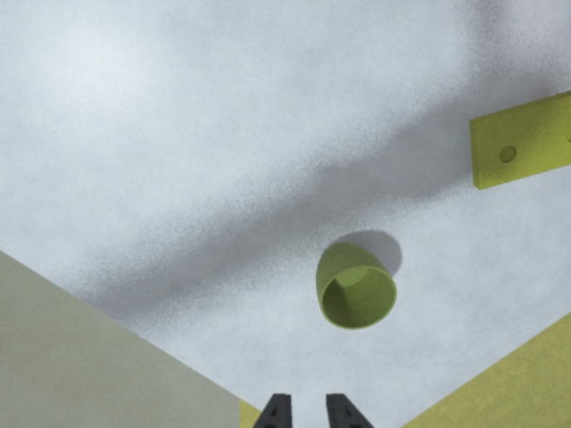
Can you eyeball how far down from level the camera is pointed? 64°
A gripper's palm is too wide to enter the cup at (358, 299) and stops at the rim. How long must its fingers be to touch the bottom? 42 mm
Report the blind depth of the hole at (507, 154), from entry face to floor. 4 mm
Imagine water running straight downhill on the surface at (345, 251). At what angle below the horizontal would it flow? 81°
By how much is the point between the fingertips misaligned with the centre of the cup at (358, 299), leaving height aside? 79 mm
